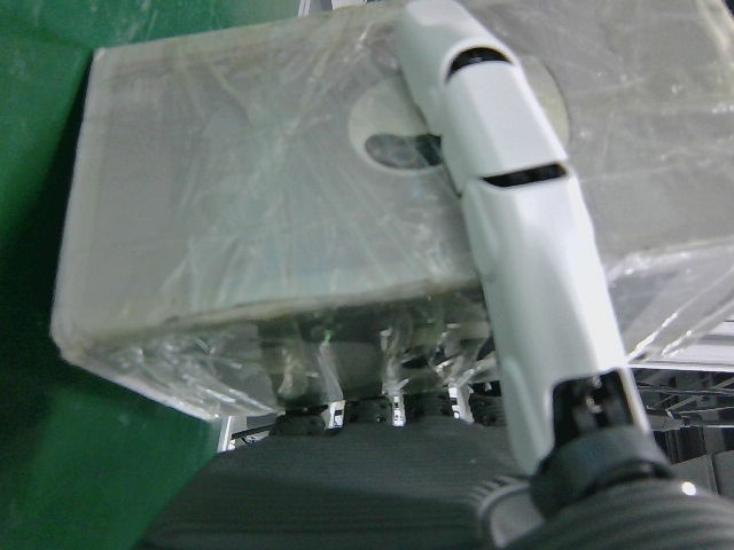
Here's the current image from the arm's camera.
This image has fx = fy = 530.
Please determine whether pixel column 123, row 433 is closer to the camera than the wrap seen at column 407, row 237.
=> nope
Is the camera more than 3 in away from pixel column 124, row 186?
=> yep
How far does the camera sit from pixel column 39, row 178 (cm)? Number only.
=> 10.3
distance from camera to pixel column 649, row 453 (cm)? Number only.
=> 6.5
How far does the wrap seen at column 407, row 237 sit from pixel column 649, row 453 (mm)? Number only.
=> 45
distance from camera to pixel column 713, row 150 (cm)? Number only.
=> 9.1
